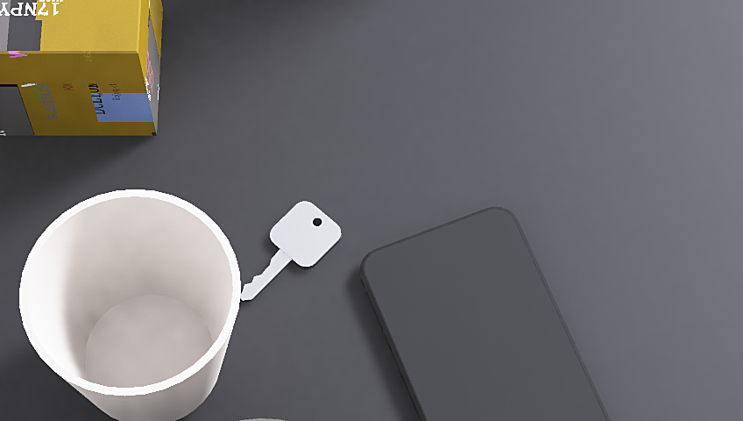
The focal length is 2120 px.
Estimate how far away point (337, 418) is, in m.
0.875
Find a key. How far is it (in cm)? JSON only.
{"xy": [296, 245], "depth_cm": 90.2}
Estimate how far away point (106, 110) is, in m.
0.904
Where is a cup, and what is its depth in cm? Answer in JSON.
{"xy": [133, 303], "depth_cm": 89.1}
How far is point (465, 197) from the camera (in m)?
0.915
